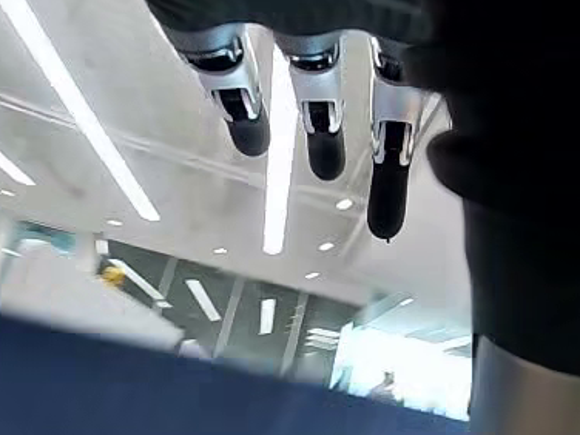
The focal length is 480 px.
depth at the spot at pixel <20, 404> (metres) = 0.127
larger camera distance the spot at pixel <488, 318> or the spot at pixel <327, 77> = spot at pixel <327, 77>
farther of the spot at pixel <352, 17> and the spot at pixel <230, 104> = spot at pixel <230, 104>
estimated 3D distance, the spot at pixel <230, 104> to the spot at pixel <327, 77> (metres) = 0.035
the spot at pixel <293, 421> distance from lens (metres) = 0.140
